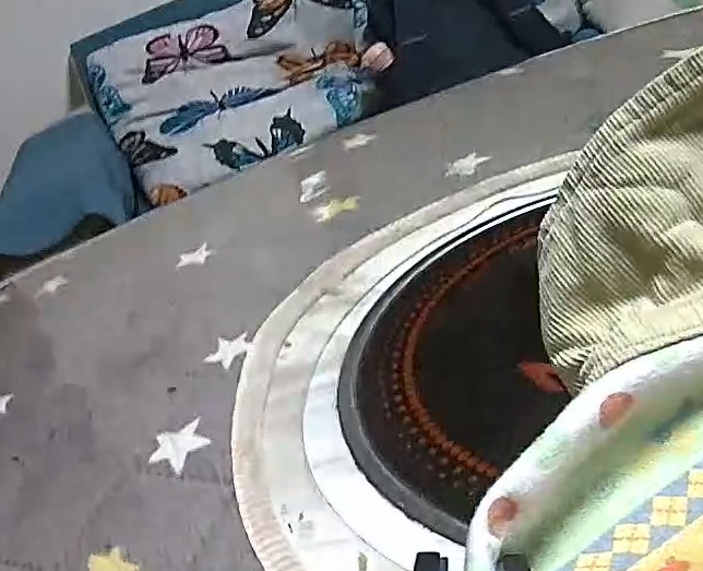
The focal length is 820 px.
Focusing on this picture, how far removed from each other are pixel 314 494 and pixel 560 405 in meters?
0.086

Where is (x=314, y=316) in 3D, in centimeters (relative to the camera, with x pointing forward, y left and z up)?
(35.9, 1.6, -1.4)

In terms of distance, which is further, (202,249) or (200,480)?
(202,249)

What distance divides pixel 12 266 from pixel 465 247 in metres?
0.992

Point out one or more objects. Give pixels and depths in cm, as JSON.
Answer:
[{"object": "black round hob", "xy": [441, 394], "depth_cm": 28.0}, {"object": "sofa", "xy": [267, 88], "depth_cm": 174.7}]

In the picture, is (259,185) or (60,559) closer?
(60,559)

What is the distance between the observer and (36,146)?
1620 millimetres

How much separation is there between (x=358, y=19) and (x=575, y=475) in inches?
68.14

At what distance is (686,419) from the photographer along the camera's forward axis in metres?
0.178

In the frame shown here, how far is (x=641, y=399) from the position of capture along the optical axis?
17.5 centimetres

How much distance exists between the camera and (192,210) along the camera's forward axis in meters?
0.542

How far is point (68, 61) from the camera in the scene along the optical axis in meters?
1.915

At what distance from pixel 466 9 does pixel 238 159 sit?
1.835 ft

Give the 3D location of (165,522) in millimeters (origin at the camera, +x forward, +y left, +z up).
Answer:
(266, 67, -81)

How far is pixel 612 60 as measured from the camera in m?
0.571

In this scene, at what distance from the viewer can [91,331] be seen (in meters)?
0.428

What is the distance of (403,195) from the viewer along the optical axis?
448 mm

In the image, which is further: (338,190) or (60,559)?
(338,190)
